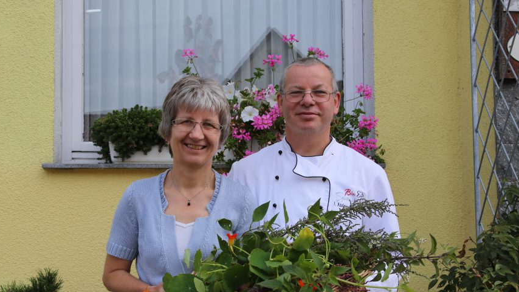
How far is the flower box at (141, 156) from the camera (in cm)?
361.9
